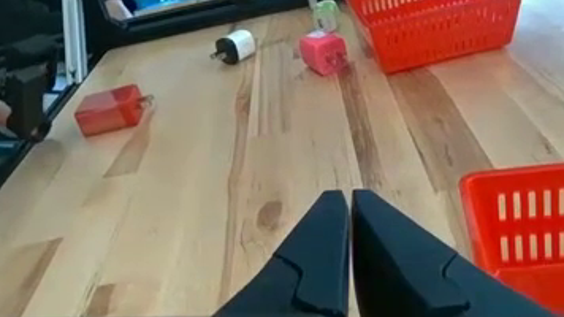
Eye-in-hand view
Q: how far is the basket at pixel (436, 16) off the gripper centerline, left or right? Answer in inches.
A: 4 inches to the right.
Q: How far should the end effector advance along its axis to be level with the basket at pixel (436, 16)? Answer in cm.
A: 37 centimetres from the fingertips.
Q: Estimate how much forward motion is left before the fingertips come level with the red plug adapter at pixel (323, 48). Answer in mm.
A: That'd be 403 millimetres.
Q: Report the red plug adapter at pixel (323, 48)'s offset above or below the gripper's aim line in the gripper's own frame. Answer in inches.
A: You'd move 2 inches down.
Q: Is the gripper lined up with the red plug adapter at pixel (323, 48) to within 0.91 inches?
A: No
